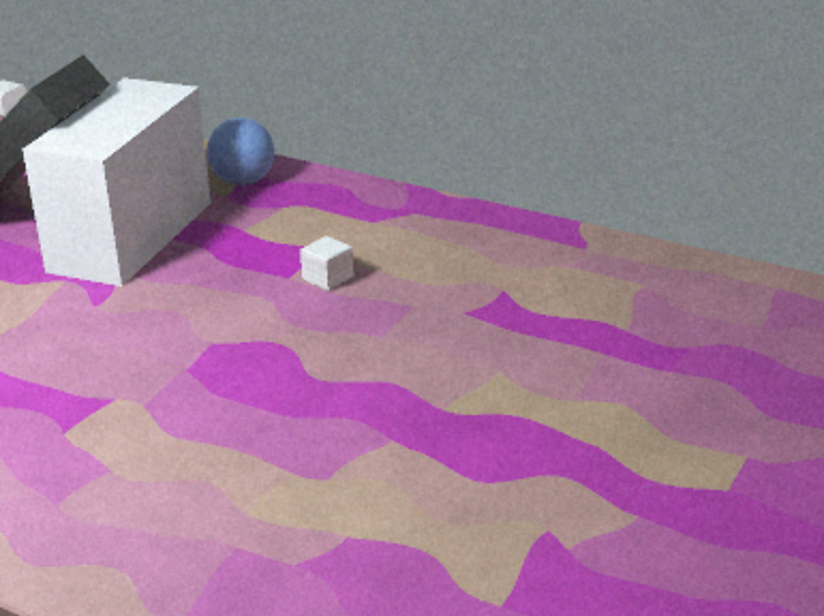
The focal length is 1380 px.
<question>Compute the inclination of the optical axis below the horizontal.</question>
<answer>About 31°</answer>
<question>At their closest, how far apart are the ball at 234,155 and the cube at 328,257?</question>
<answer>About 5 inches</answer>
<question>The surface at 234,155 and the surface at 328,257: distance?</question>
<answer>About 7 inches</answer>
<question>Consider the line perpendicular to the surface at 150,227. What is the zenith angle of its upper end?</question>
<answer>About 90°</answer>
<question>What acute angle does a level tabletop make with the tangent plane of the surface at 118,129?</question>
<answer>About 0°</answer>
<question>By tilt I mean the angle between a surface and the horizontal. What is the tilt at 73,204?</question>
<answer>About 90°</answer>
